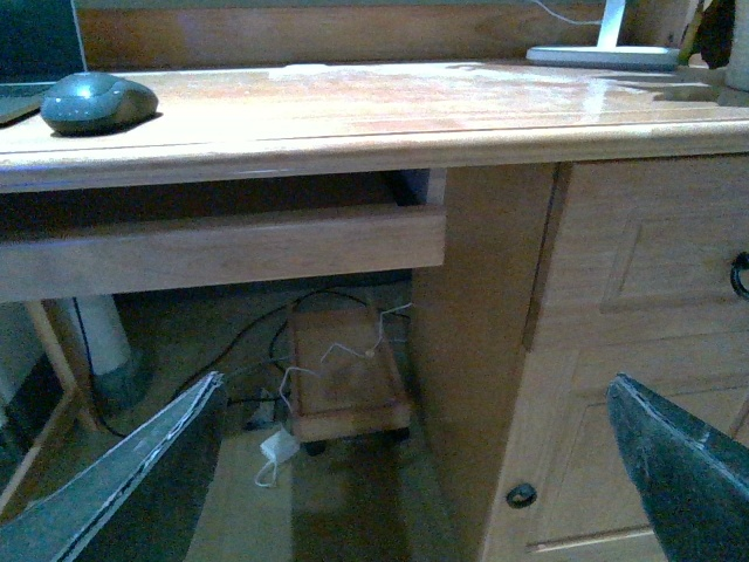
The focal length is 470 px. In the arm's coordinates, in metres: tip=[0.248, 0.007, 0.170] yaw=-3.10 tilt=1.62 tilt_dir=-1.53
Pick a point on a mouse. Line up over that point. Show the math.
Mouse: at (89, 102)
Spot straight below the gripper: (411, 425)
Gap right in the image ≈ -0.205 m
Gap up in the image ≈ 0.264 m
Image right, in the arm's axes = (cos(yaw), sin(yaw)) = (cos(-3.10), sin(-3.10)) = (-0.999, -0.042)
Image up, in the arm's axes = (-sin(yaw), cos(yaw)) = (0.042, -0.999)
Move = gap right × image right + gap up × image up = -0.205 × (-0.999, -0.042) + 0.264 × (0.042, -0.999) = (0.216, -0.255) m
Goal = tip + move = (0.248, 0.007) + (0.216, -0.255) = (0.464, -0.248) m
Distance to move = √(0.216² + (-0.255)²) = 0.334 m
Lined up to begin with (within 0.02 m)? 0.334 ≥ 0.02, so no
